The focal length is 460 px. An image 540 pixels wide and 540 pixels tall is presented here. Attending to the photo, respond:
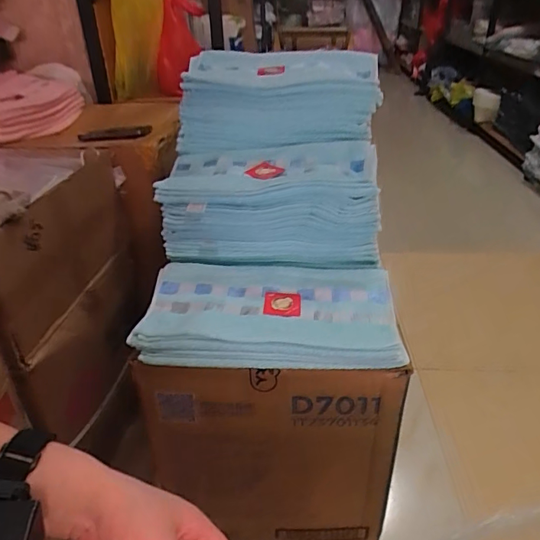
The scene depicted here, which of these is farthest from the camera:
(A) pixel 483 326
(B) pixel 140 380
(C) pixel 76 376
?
(A) pixel 483 326

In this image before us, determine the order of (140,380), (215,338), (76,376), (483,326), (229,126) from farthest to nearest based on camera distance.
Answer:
1. (483,326)
2. (229,126)
3. (76,376)
4. (140,380)
5. (215,338)

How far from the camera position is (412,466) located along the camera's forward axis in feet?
3.241

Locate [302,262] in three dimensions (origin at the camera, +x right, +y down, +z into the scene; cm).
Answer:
(5.2, -1.2, 72.7)

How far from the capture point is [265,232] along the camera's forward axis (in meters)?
0.711

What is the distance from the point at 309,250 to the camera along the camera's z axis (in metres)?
0.715

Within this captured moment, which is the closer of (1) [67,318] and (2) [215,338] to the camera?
(2) [215,338]

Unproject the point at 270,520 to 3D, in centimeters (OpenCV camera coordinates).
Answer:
(0.1, 40.8, 74.9)

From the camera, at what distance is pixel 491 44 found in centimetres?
239.4

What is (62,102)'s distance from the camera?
111.1 centimetres

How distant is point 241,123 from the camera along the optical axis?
2.633 ft

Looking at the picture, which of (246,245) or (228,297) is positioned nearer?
(228,297)

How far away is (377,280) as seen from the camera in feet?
2.149

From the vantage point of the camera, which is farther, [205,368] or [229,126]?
[229,126]

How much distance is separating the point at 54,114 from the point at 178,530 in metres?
1.079

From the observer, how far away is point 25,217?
65.2 cm

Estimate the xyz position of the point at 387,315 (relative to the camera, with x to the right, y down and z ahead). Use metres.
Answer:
(0.155, 0.059, 0.605)

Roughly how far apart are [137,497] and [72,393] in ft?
1.483

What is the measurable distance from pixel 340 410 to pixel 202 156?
479 millimetres

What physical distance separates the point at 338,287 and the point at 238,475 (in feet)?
1.092

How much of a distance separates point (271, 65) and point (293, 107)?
0.308 ft

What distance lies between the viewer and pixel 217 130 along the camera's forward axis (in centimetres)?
81.8

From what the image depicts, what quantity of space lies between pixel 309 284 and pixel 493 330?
2.666 ft
